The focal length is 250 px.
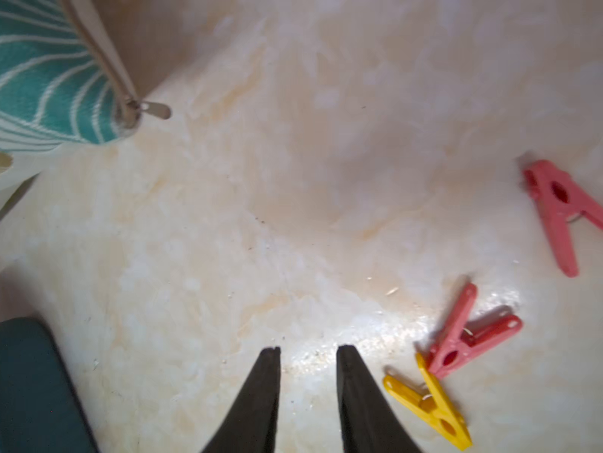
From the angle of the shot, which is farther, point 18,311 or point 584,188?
point 18,311

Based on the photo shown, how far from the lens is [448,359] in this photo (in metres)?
0.153

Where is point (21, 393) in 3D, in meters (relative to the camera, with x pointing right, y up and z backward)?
(-0.280, -0.155, -0.258)

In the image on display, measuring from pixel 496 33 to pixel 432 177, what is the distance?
75 millimetres

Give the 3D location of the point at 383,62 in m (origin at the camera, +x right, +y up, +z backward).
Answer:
(0.050, 0.092, -0.151)

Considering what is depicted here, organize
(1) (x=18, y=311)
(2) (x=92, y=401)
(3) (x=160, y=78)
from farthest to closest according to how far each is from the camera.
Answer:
1. (1) (x=18, y=311)
2. (2) (x=92, y=401)
3. (3) (x=160, y=78)

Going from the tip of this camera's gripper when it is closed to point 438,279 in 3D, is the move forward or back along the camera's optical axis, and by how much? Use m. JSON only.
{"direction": "forward", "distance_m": 0.062}

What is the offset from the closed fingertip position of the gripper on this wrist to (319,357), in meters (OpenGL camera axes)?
(0.007, -0.041, -0.096)

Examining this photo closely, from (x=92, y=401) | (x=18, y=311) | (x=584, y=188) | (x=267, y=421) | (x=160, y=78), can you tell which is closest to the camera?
(x=267, y=421)

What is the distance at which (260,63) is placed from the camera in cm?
17.6

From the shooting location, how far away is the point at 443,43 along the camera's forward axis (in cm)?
14.0

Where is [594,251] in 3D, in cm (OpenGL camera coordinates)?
(15.3, -1.2, -13.0)

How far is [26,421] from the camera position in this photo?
25.4cm

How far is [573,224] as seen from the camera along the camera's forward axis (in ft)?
0.430

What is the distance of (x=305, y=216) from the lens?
0.590ft

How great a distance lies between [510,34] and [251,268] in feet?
0.676

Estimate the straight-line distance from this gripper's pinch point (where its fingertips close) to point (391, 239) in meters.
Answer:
0.095

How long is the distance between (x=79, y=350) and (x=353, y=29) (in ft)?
1.293

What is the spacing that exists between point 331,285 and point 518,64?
0.158 metres

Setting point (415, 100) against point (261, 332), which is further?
point (261, 332)

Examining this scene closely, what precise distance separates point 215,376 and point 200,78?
232mm

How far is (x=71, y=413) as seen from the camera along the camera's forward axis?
28.7cm

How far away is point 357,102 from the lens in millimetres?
159

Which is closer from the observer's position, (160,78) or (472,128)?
(472,128)

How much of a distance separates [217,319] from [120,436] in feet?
0.660

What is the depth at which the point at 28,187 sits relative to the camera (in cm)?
28.0

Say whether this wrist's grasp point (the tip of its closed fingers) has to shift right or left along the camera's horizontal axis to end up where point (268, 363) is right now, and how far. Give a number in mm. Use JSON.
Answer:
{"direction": "left", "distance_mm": 17}
